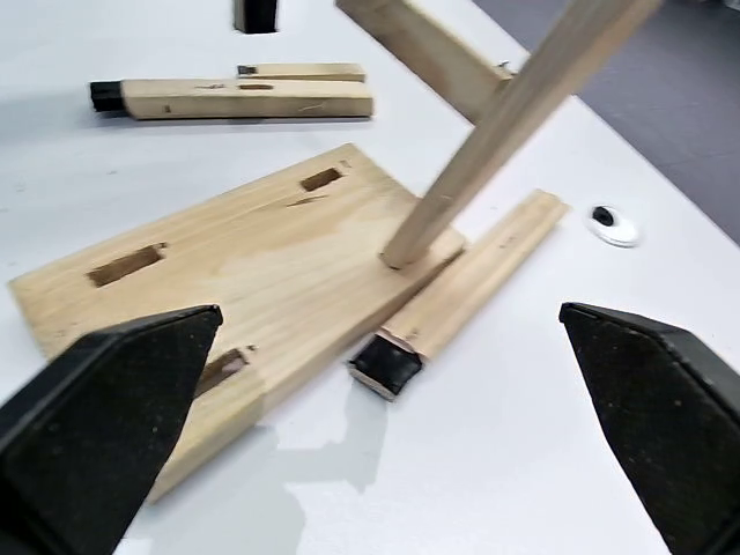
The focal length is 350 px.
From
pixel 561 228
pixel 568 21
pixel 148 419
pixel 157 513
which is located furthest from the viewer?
pixel 561 228

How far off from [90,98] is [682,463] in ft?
1.38

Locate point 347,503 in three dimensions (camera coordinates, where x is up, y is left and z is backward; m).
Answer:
(-0.108, 0.019, -0.182)

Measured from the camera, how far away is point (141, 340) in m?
0.07

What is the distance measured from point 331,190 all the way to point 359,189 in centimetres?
2.2

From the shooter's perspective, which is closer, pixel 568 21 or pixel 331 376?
pixel 568 21

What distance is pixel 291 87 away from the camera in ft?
1.14

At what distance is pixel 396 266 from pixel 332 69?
0.949 feet

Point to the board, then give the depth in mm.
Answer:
(230, 289), 210 mm

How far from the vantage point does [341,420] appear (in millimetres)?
202

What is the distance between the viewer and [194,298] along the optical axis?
0.667ft

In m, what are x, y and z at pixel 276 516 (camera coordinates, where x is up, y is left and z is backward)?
(-0.109, 0.053, -0.173)

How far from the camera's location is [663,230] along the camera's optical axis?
1.163 feet

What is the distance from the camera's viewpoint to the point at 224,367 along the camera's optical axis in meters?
0.19

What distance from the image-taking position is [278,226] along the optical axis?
0.24m

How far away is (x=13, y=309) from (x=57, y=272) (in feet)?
0.15

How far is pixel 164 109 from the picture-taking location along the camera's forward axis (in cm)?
30.6

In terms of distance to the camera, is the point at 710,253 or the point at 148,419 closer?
the point at 148,419
